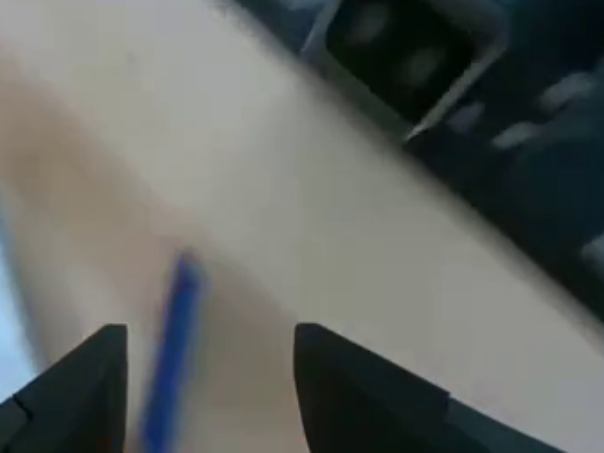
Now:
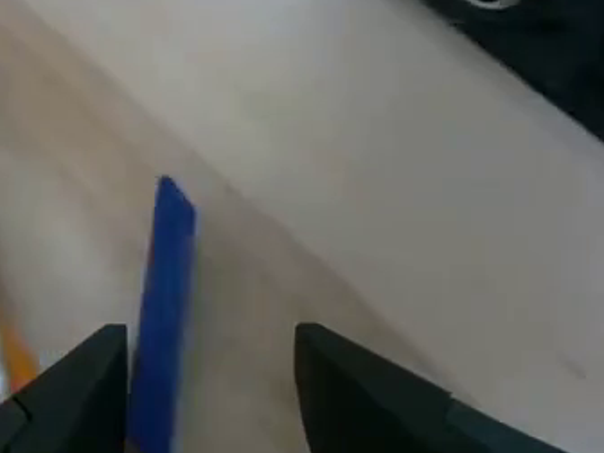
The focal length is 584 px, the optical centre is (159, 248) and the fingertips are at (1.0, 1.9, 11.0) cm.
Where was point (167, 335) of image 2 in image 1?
[176, 365]
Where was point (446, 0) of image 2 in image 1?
[385, 118]
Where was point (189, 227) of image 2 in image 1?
[196, 285]
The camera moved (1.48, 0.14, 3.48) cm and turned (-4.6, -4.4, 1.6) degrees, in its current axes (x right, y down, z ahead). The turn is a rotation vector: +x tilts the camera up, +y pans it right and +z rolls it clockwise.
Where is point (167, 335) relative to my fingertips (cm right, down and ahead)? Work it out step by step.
Match in image 1: (176, 365)
Lens distortion: small
With the camera's turn undone = (176, 365) rotated by (4.6, 4.4, -1.6) degrees = (223, 316)
Shift in x = 223 - 167 = 56 px
Pixels from centre = 223 - 159 = 64 px
Depth = (focal length · move right - pixels from centre · move ahead) / shift = (584 · 1.48 - 64 · 3.48) / 56 = (864.32 - 222.72) / 56 = 641.6 / 56 = 11.5 cm
Right of the camera = (x - centre x) · depth / focal length = (167 - 159) · 11.5 / 584 = 0.2 cm
Down from the camera = (y - centre y) · depth / focal length = (335 - 248) · 11.5 / 584 = 1.7 cm
From the fingertips = (right, down, depth) - fingertips = (0.2, 1.7, 11.5) - (1.0, 1.9, 11.0) = (-0.8, -0.2, 0.5) cm
If I closed now, would that point be between the fingertips? yes
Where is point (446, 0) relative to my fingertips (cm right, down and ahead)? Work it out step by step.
Match in image 1: (385, 118)
Lens distortion: small
With the camera's turn undone = (385, 118) rotated by (4.6, 4.4, -1.6) degrees = (439, 55)
Shift in y = 55 - 0 = 55 px
Pixels from centre = 55 - 248 = -193 px
Depth = (focal length · move down - pixels from centre · move ahead) / shift = (584 · 0.14 - (-193) · 3.48) / 55 = (81.76 - (-671.64)) / 55 = 753.4 / 55 = 13.7 cm
Right of the camera = (x - centre x) · depth / focal length = (446 - 159) · 13.7 / 584 = 6.7 cm
Down from the camera = (y - centre y) · depth / focal length = (0 - 248) · 13.7 / 584 = -5.8 cm
From the fingertips = (right, down, depth) - fingertips = (6.7, -5.8, 13.7) - (1.0, 1.9, 11.0) = (5.7, -7.7, 2.7) cm
If I closed now, would that point be between the fingertips? no
